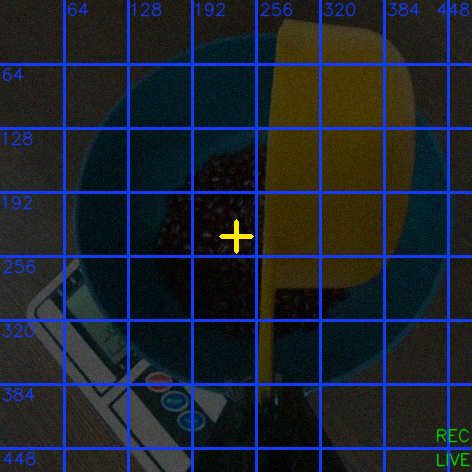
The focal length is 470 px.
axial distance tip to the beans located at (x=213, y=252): 16 cm.
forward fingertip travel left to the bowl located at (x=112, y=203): 14 cm.
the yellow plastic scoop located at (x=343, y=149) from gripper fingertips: 5 cm.
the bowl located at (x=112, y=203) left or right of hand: Left.
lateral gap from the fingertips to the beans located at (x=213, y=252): Left 3 cm.
